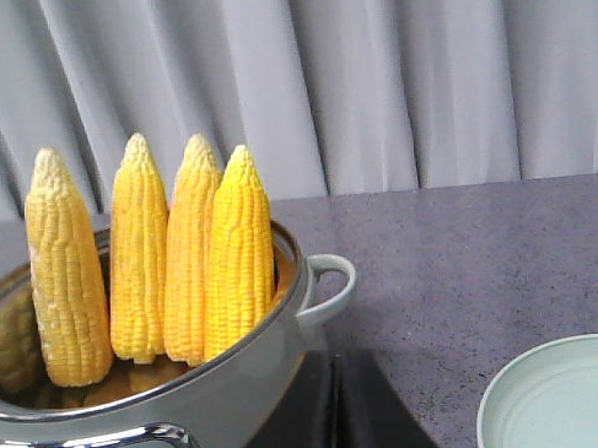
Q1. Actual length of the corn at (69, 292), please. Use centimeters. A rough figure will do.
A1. 17 cm

